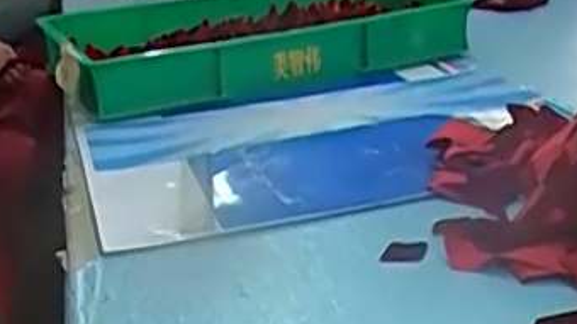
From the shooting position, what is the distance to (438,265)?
75.2 cm

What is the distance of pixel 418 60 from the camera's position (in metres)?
1.300

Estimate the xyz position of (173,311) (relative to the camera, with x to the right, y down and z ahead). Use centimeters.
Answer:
(-8.6, 11.3, 72.0)

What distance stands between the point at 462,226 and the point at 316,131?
309 mm

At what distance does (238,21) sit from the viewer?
4.662 ft

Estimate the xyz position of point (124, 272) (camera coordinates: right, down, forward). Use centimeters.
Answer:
(-13.5, 9.1, 79.1)

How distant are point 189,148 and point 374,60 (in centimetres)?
32.6

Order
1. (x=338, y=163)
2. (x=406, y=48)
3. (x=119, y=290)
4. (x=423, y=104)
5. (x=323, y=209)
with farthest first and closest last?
(x=406, y=48)
(x=423, y=104)
(x=338, y=163)
(x=323, y=209)
(x=119, y=290)

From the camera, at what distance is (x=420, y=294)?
28.27 inches

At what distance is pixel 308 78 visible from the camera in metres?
1.239

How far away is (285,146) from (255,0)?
1.569 feet

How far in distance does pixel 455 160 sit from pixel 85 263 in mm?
370

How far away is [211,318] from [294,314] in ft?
0.200

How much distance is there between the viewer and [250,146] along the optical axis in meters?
1.024

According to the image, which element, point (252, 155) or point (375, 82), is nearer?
point (252, 155)

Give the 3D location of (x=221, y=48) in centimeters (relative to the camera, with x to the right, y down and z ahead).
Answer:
(-8.1, -13.8, 116.9)

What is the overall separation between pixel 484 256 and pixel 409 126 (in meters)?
0.342

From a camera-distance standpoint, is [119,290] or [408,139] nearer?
[119,290]

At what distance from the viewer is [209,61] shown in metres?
1.177

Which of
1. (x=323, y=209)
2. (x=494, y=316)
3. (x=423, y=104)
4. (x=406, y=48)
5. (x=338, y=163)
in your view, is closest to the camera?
(x=494, y=316)

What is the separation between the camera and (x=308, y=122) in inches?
43.40

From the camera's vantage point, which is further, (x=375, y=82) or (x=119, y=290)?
(x=375, y=82)

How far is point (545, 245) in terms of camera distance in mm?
739
